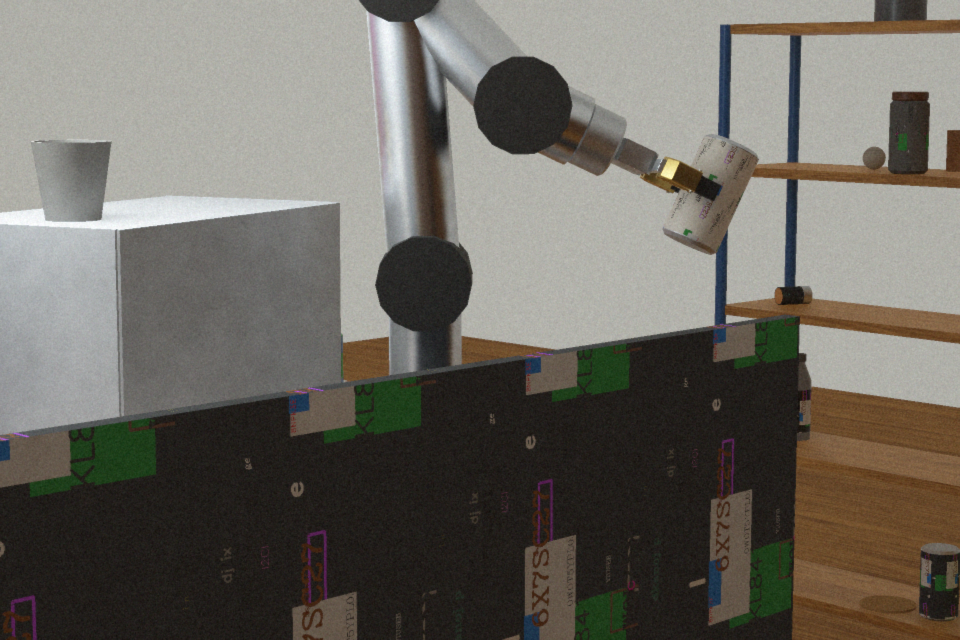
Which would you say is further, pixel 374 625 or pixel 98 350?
pixel 98 350

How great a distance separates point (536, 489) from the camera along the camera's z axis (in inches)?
69.52

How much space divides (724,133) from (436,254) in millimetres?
1429

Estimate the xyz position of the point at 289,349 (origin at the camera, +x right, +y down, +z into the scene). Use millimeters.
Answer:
(-216, 33, 2125)

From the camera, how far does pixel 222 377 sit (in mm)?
2007

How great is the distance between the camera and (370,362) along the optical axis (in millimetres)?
7719

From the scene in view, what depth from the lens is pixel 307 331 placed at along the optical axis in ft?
7.08

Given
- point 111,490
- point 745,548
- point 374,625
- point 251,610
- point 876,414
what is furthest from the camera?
point 876,414

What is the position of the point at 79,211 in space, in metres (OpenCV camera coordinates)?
(-0.411, -0.111, 1.920)

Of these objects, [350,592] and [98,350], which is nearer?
[350,592]

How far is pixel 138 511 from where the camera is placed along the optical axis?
1444mm

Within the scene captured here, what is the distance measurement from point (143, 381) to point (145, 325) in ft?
0.18

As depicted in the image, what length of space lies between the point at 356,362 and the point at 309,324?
557.0cm

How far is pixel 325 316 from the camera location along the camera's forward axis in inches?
86.27

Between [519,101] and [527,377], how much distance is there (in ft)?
1.26

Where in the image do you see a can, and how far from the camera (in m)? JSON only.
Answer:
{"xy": [703, 213], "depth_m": 2.058}

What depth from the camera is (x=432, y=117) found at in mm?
2047

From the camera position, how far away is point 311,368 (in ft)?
7.12
